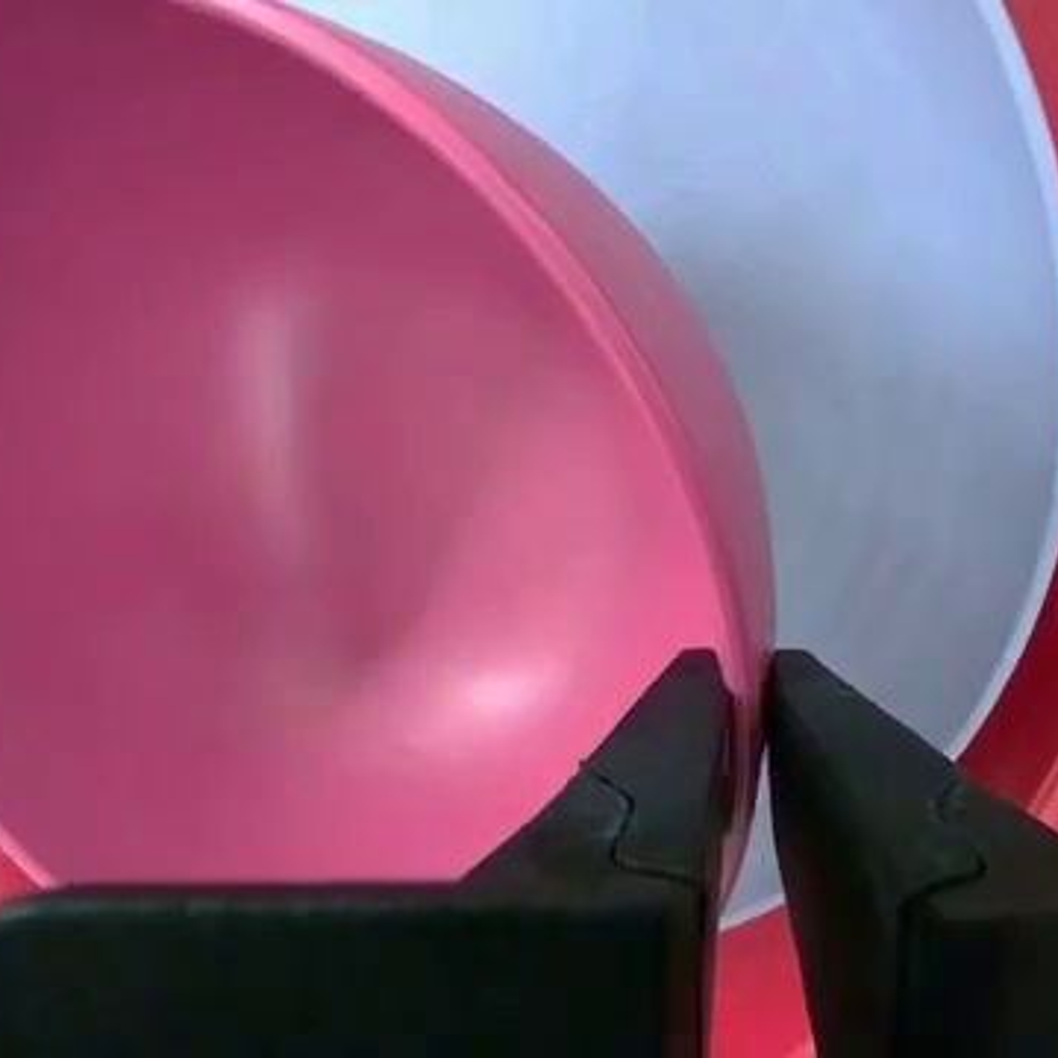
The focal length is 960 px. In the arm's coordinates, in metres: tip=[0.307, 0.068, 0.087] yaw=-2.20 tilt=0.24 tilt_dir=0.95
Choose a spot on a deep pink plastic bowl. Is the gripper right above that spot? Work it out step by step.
Deep pink plastic bowl: at (265, 445)
Spot straight below the gripper: (755, 703)
Gap right in the picture ≈ -0.085 m
Gap up in the picture ≈ 0.018 m
Picture right, in the arm's axes = (cos(yaw), sin(yaw)) = (cos(-2.20), sin(-2.20)) = (-0.589, -0.808)
Picture up, in the arm's axes = (-sin(yaw), cos(yaw)) = (0.808, -0.589)
Move = gap right × picture right + gap up × picture up = -0.085 × (-0.589, -0.808) + 0.018 × (0.808, -0.589) = (0.065, 0.058) m
Target = tip + move = (0.307, 0.068) + (0.065, 0.058) = (0.372, 0.126) m
Distance to move = √(0.065² + 0.058²) = 0.087 m
Lined up (within 0.02 m)? 0.087 ≥ 0.02, so no
